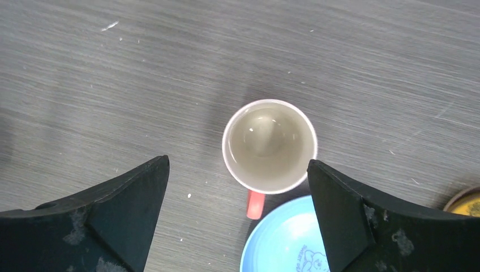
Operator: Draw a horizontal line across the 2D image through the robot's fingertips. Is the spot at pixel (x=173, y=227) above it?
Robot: no
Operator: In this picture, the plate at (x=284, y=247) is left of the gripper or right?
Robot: right
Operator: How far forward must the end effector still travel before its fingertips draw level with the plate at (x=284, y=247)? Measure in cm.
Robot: 0.8
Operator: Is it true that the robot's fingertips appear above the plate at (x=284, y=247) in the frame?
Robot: yes
